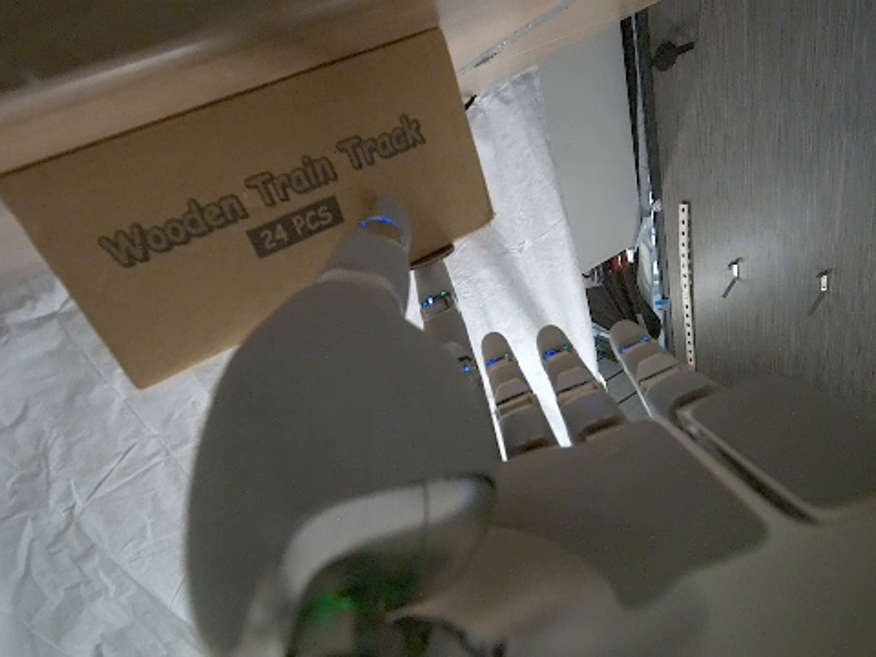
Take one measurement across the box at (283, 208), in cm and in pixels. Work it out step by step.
Actual span ≈ 14.0 cm
Opposite edges: (65, 283), (474, 144)
Span in the image = √((474 − 65)² + (283 − 144)²) = 432 px
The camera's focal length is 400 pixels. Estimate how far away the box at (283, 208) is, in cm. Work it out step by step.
Distance from the camera = focal length × actual span / span in the image = 400 × 14.0 / 432 = 13.0 cm
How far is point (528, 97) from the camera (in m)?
0.80
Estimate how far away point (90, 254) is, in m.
0.12
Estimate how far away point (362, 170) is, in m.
0.14
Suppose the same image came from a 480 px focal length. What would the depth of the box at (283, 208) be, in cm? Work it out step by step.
Distance from the camera = focal length × actual span / span in the image = 480 × 14.0 / 432 = 15.6 cm
